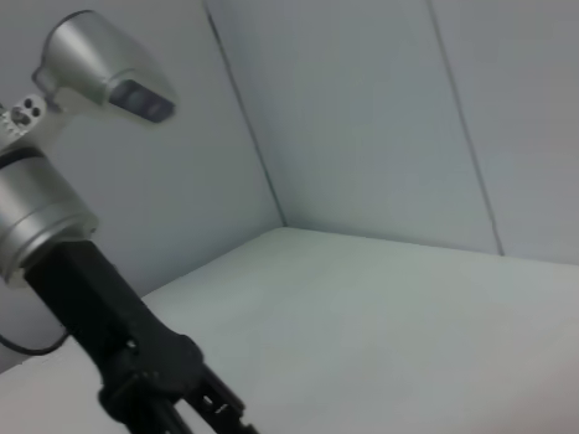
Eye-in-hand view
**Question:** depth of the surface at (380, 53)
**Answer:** From the viewpoint of this photo, the surface at (380, 53) is 69.3 cm away.

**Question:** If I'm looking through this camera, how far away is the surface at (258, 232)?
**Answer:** The depth of the surface at (258, 232) is 104.1 cm.

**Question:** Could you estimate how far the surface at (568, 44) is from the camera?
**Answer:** The camera is separated from the surface at (568, 44) by 51.2 cm.

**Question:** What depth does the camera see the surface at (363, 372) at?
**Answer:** From the viewpoint of this photo, the surface at (363, 372) is 55.6 cm away.

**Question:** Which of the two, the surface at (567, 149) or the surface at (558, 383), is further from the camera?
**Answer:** Between the surface at (567, 149) and the surface at (558, 383), the more distant from the lens is the surface at (567, 149).

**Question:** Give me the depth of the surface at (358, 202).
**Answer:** The distance between the lens and the surface at (358, 202) is 84.4 cm.

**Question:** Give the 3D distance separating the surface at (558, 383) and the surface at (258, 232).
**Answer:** The estimated distance from the surface at (258, 232) to the surface at (558, 383) is 62.2 cm.

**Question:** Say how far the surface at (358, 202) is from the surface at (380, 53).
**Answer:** distance from the surface at (358, 202) to the surface at (380, 53) is roughly 20.2 cm

